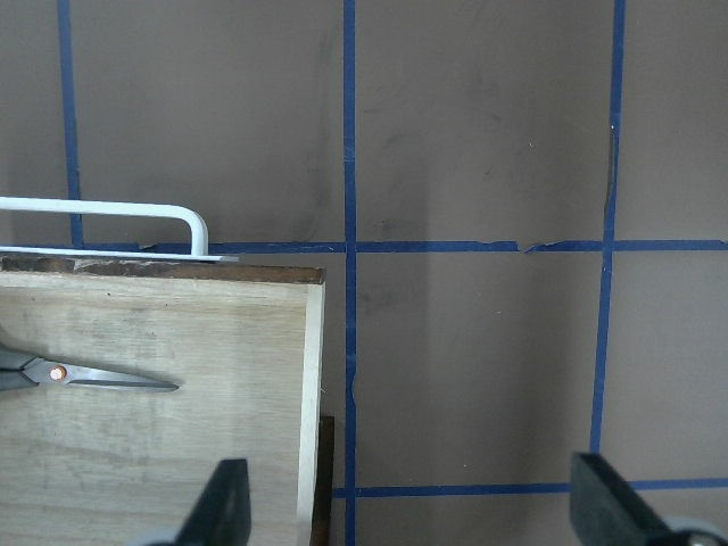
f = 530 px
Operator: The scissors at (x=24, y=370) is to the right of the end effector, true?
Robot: Nope.
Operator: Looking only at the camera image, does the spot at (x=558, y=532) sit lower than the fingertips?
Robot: Yep.
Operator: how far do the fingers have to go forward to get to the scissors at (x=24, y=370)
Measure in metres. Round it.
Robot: Ignoring sideways offset, the scissors at (x=24, y=370) is ahead of the fingertips along the tool axis by 0.19 metres.
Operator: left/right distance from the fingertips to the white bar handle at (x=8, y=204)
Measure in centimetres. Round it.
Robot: The lateral offset of the white bar handle at (x=8, y=204) from the gripper fingertips is 23 centimetres left.
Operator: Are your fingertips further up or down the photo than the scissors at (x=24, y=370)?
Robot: In the photo, the fingertips appear further down.
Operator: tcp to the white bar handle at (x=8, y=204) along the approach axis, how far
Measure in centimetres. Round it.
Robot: The gripper's remaining advance to be level with the white bar handle at (x=8, y=204) is 17 centimetres.
